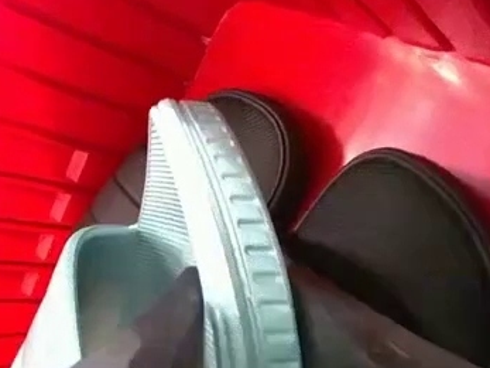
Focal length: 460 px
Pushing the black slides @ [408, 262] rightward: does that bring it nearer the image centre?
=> no
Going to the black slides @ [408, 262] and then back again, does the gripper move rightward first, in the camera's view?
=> yes
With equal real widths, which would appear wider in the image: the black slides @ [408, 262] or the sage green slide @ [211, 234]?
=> the sage green slide
